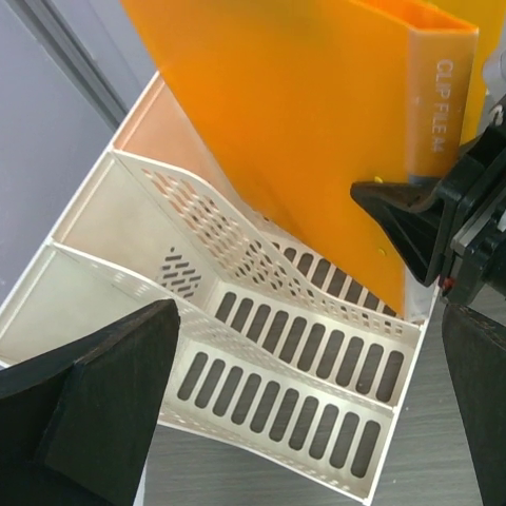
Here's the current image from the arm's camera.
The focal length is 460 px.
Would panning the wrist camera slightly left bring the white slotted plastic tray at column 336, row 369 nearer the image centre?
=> No.
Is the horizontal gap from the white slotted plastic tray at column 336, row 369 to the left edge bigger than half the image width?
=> Yes.
